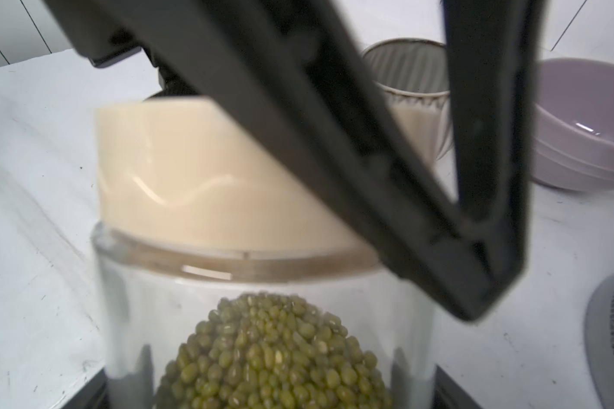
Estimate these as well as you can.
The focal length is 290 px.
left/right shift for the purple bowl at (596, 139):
Right 21.4cm
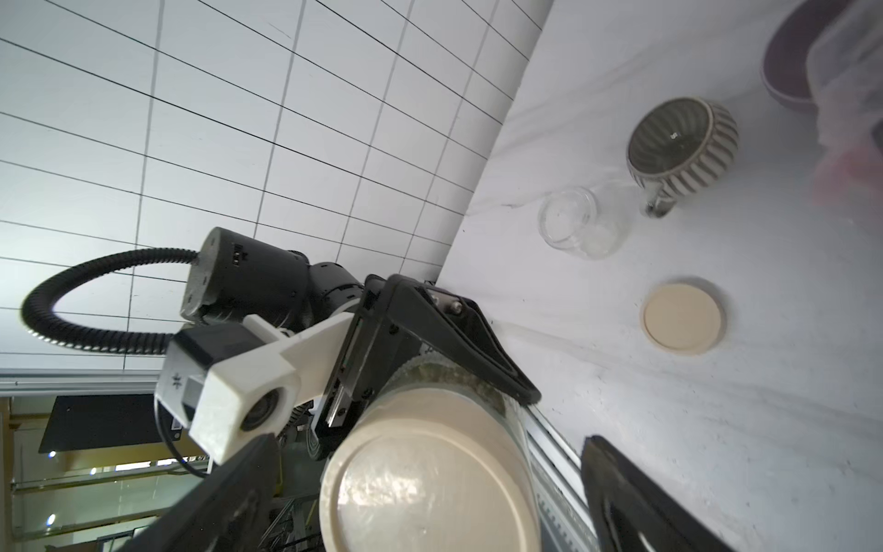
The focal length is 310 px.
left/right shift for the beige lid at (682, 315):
Right 29.9cm
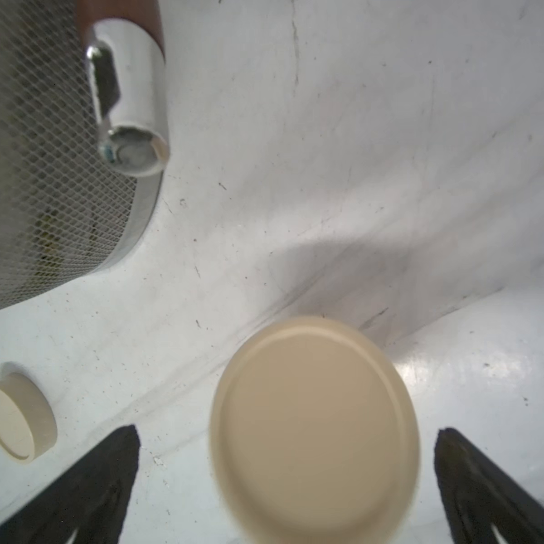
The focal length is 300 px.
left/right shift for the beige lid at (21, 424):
Left 24.9cm
